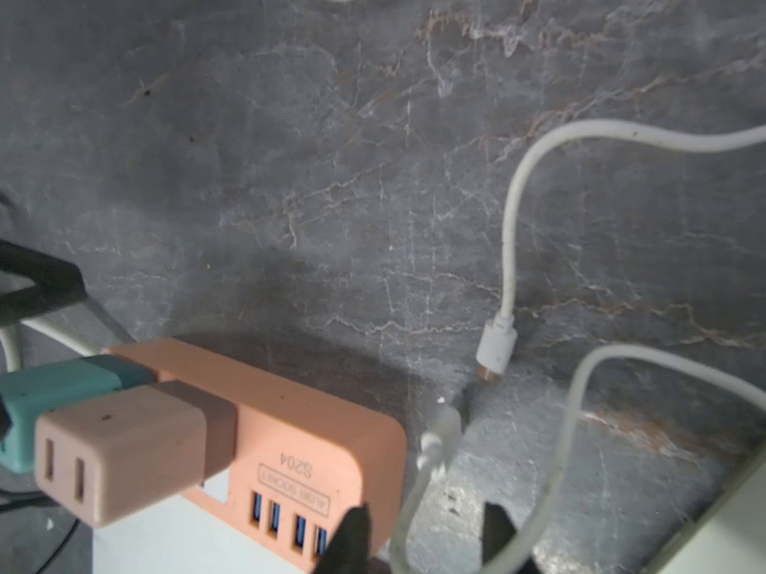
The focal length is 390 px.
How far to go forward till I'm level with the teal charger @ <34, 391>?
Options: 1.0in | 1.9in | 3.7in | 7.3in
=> 1.9in
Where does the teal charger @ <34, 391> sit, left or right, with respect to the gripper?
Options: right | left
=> left
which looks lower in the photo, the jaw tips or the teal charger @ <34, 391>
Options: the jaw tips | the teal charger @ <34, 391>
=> the jaw tips
